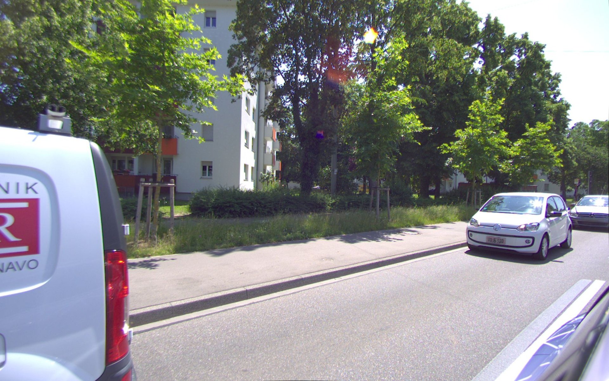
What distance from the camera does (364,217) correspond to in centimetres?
1065

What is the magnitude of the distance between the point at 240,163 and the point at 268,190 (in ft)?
29.9

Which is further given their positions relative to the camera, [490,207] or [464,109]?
[464,109]

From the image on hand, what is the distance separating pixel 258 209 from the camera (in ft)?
41.4

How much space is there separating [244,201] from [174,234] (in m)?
5.21

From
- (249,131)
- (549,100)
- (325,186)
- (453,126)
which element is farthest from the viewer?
(549,100)

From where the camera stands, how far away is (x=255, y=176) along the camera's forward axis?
30702mm

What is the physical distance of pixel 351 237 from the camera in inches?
330

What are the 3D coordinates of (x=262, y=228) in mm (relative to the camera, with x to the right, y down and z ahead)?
(-1017, 1069, 8507)

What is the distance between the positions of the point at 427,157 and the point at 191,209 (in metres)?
17.1

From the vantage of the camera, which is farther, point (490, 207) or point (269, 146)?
point (269, 146)

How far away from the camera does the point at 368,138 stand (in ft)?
36.4

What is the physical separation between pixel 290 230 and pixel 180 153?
16912 mm

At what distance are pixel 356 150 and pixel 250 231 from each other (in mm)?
4530

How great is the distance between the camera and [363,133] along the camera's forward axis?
11.2 meters

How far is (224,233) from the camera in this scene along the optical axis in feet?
24.3

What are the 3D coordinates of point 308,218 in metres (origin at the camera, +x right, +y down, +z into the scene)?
(0.24, 0.90, 9.41)

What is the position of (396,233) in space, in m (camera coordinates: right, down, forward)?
(2.88, 1.35, 9.49)

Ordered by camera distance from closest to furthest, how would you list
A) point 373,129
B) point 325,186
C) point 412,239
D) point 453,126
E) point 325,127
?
point 412,239 → point 373,129 → point 325,127 → point 325,186 → point 453,126

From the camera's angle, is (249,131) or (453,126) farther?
(249,131)

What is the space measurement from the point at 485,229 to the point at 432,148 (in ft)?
55.7

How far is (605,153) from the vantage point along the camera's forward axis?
4184 centimetres

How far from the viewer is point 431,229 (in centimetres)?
1074
